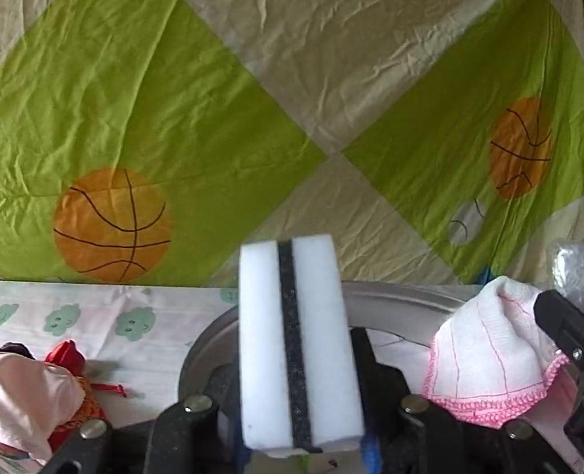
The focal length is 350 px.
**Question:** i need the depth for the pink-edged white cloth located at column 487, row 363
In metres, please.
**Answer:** approx. 0.226 metres

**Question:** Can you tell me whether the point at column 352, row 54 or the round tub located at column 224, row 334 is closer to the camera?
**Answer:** the round tub located at column 224, row 334

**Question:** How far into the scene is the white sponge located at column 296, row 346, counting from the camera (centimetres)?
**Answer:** approx. 8.1 centimetres

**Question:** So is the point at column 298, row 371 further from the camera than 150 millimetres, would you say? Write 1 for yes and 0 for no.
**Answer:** 0

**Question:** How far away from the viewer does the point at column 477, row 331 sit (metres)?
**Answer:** approx. 0.243 metres

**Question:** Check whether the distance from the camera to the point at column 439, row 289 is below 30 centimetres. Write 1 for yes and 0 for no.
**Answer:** 0

